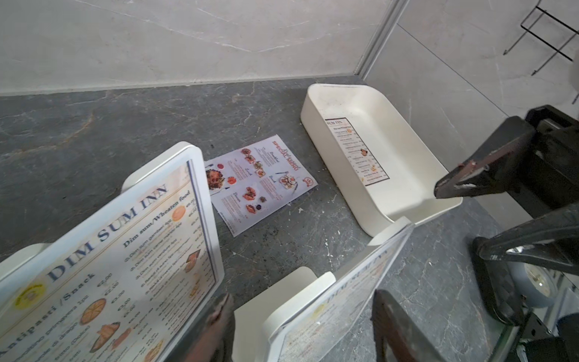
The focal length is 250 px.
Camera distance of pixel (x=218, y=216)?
Estimated at 41.2cm.
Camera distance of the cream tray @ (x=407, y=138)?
Estimated at 62.0cm.
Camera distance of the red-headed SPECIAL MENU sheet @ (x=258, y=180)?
Estimated at 47.2cm.
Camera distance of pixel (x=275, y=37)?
Estimated at 61.3cm.
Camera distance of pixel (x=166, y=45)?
Estimated at 50.0cm.
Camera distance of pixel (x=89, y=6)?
Estimated at 40.1cm.
